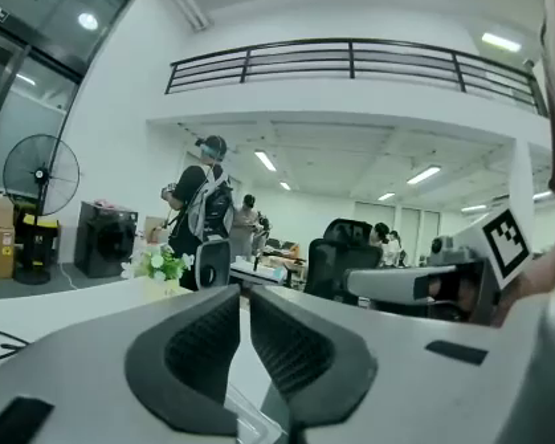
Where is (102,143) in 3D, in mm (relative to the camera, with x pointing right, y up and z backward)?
(-2373, 1019, -1964)

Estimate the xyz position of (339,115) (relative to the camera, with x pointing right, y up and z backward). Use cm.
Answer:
(77.4, 122.1, -216.4)

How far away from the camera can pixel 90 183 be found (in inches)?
76.41

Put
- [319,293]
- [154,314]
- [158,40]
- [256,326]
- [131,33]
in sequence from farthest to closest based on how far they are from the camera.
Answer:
[158,40] → [131,33] → [319,293] → [256,326] → [154,314]

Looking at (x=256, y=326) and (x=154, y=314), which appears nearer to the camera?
(x=154, y=314)

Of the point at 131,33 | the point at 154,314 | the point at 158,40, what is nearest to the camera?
the point at 154,314

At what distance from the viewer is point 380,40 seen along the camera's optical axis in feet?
6.64

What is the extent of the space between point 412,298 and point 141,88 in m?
3.75

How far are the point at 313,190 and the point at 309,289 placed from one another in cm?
450.9

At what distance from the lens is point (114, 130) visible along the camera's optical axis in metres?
2.08

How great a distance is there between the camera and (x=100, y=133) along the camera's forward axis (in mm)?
1882

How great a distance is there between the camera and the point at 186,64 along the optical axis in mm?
2686

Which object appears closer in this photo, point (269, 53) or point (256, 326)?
point (256, 326)

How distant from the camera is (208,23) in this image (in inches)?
105.26

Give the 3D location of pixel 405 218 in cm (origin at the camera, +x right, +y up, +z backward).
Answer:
(371.5, 2.6, -551.0)

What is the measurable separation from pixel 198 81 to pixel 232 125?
0.95 meters

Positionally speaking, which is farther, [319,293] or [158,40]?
[158,40]

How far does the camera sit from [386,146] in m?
3.13

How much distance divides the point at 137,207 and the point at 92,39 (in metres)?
2.78

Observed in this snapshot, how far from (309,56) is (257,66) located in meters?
0.78

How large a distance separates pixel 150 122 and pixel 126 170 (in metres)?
0.93

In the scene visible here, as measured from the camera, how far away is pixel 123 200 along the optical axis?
2.50 m

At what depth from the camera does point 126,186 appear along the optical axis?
2500 mm
